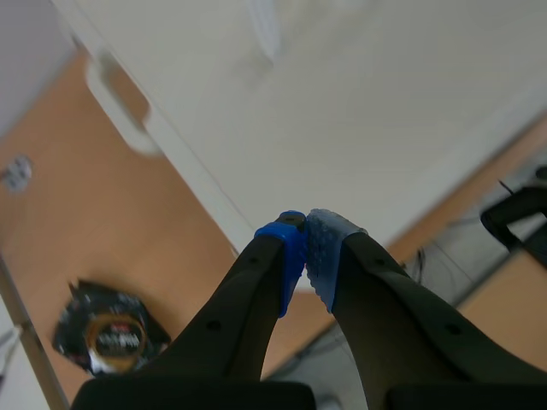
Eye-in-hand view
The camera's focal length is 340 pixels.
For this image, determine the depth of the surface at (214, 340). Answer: Its depth is about 64 mm.
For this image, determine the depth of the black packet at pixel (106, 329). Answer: Its depth is about 524 mm.
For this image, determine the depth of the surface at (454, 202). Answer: Its depth is about 225 mm.
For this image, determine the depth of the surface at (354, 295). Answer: Its depth is about 96 mm.
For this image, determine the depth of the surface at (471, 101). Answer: Its depth is about 222 mm.
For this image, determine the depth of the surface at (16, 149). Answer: Its depth is about 683 mm.
